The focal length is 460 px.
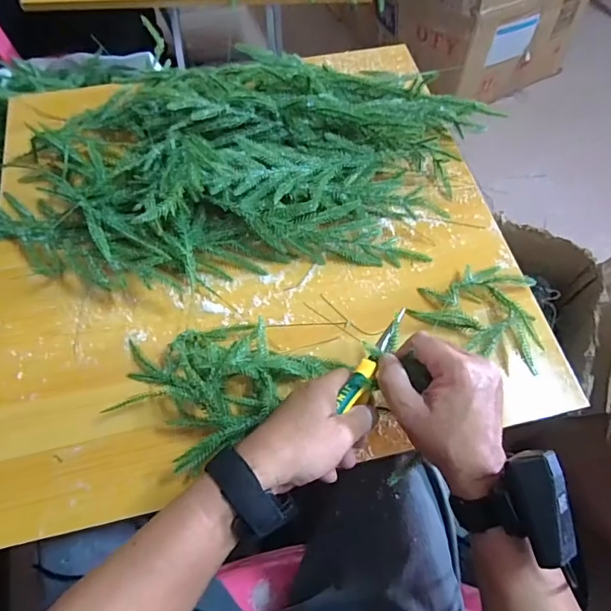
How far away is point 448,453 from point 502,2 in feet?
3.76

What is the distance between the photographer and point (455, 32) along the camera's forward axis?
1139 mm

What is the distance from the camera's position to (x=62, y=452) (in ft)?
1.45

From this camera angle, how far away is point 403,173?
1.928 ft

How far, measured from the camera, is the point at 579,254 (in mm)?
765

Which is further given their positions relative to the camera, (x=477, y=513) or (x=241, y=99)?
(x=241, y=99)

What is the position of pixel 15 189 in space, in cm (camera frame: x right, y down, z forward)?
(-36.6, -14.6, 58.4)

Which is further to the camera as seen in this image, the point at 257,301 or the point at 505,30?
the point at 505,30

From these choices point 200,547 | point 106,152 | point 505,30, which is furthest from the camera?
point 505,30

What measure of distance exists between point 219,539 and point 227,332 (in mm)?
223

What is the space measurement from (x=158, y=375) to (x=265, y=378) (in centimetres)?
12.0

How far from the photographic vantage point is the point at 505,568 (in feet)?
1.08

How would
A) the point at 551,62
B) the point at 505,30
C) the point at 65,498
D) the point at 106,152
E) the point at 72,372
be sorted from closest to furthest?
1. the point at 65,498
2. the point at 72,372
3. the point at 106,152
4. the point at 505,30
5. the point at 551,62

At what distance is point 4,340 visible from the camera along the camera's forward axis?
49.0cm

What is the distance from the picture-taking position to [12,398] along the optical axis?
46.0 centimetres

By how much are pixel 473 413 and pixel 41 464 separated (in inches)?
15.34

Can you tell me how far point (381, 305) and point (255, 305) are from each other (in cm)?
14.2

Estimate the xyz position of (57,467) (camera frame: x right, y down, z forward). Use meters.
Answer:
(-0.233, 0.152, 0.435)

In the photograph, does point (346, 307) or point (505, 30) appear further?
point (505, 30)

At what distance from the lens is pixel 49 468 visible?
0.43 m

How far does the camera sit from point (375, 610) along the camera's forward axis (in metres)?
0.43

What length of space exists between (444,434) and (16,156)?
62.7 cm

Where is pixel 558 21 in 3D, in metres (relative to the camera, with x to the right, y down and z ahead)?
(0.678, -0.761, 1.240)
